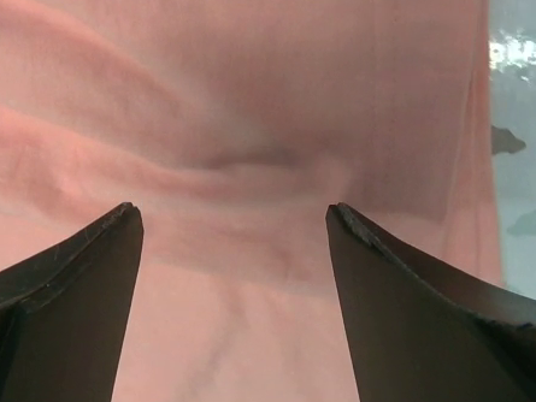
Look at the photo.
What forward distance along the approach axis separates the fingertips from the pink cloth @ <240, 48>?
About 3.8 centimetres
